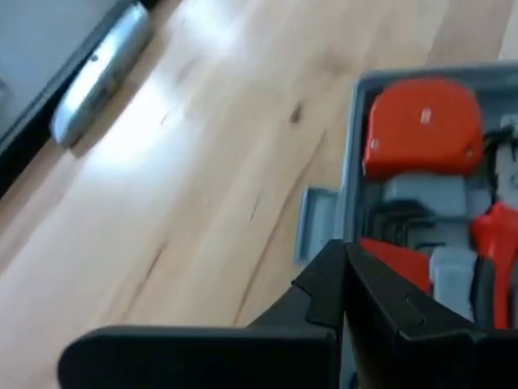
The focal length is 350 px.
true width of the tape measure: 0.06 metres
